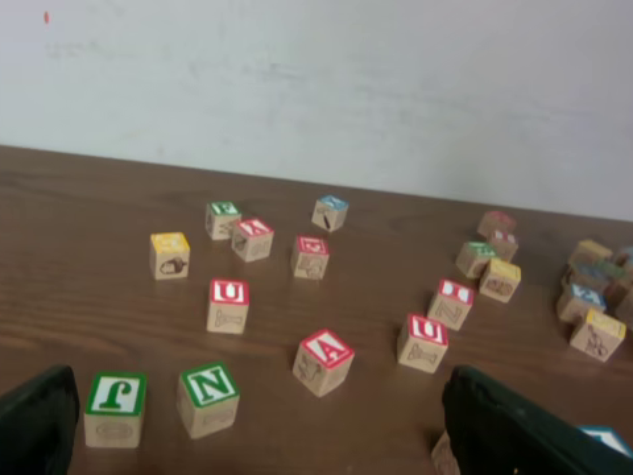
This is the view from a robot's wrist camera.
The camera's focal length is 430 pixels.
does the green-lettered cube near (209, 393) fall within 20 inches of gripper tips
Yes

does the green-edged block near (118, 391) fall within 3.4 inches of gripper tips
No

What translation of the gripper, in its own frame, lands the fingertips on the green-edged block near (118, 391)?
3.1 inches to the left, 4.5 inches down and 4.4 inches forward

